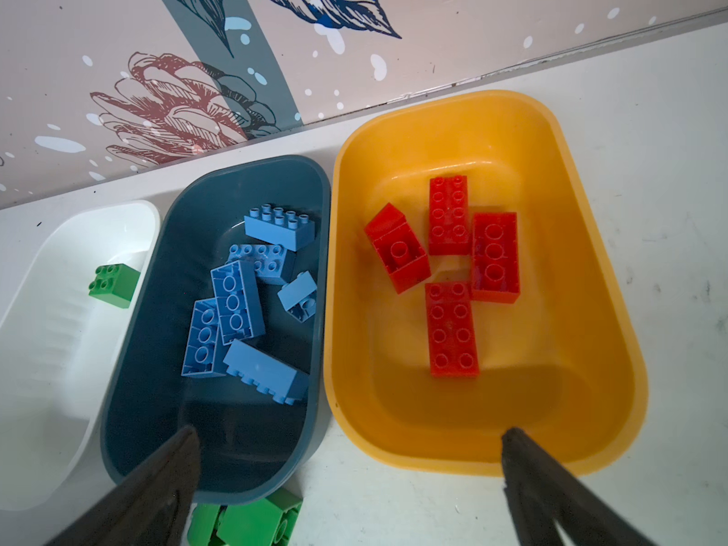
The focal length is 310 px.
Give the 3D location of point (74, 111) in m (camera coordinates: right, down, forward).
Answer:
(-0.390, -0.204, 0.391)

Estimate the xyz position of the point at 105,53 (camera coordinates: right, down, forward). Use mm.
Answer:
(-300, -237, 337)

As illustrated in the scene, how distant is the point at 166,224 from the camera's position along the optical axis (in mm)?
274

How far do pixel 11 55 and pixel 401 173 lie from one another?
0.469 metres

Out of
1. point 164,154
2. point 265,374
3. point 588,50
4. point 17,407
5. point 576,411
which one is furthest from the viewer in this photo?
point 164,154

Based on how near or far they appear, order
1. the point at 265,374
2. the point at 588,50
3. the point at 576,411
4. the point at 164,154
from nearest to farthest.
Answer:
the point at 576,411
the point at 265,374
the point at 588,50
the point at 164,154

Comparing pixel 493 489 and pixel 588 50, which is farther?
pixel 588 50

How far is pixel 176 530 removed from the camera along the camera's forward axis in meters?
0.081

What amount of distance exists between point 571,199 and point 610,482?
160mm

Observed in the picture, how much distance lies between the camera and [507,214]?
242 mm

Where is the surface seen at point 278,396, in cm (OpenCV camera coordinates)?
(-6.3, 8.5, 22.5)

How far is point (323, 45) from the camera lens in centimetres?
33.8

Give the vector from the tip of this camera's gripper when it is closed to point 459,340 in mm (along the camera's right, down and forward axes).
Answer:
(70, -6, 119)

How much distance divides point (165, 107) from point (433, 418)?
46.8 centimetres

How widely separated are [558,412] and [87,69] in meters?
0.573

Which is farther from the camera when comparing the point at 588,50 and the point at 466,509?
the point at 588,50

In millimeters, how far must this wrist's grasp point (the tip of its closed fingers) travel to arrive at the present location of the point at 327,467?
158

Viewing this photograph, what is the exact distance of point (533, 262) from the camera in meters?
0.245

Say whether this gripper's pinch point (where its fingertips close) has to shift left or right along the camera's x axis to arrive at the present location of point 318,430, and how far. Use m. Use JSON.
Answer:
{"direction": "left", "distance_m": 0.024}

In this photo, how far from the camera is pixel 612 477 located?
190 mm

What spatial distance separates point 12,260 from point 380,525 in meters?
0.601

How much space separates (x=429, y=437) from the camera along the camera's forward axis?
0.209 metres

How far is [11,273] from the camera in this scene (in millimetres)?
415

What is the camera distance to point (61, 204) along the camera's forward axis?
45.2 centimetres

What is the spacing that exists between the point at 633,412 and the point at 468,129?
8.48 inches

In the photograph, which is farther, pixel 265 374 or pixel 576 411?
pixel 265 374

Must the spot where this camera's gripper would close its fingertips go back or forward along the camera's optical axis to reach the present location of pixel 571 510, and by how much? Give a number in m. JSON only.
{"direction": "back", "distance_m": 0.026}
